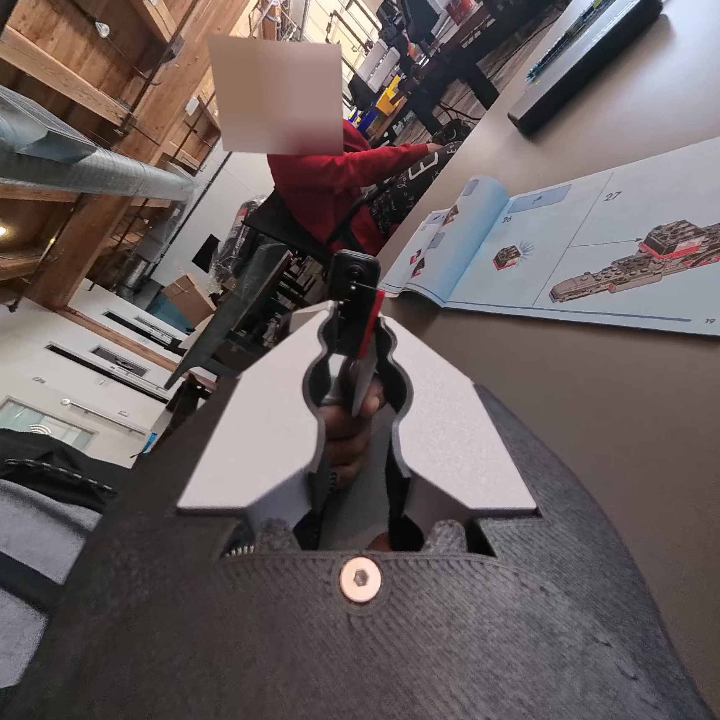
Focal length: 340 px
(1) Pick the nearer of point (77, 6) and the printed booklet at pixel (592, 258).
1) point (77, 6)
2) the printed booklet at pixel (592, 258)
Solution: 2
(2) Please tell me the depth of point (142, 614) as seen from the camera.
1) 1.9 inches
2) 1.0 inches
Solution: 1
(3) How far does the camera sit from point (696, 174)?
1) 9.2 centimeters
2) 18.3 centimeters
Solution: 2
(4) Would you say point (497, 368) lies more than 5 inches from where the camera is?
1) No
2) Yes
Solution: 2
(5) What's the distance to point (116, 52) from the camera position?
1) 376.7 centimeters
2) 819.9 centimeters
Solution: 1
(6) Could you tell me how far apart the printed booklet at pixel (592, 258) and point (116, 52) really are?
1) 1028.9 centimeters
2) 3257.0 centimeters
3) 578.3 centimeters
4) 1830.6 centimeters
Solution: 3
